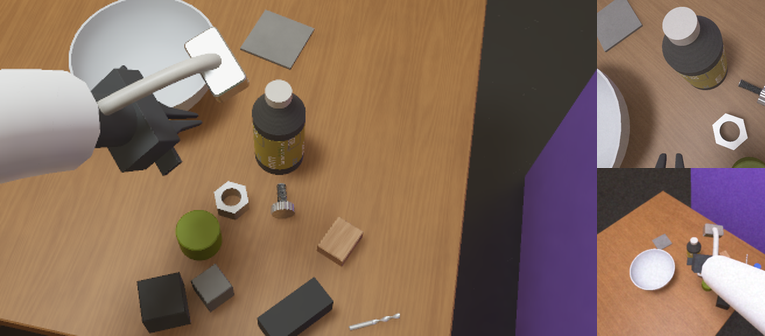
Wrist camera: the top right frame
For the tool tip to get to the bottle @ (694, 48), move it 1.5 centimetres to the right, 3.3 centimetres up and 9.3 centimetres forward.
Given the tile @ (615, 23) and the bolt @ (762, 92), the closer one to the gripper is the bolt.
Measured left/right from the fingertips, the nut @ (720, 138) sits 5.0 centimetres to the right.
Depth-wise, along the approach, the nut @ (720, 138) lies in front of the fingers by 11.3 centimetres.
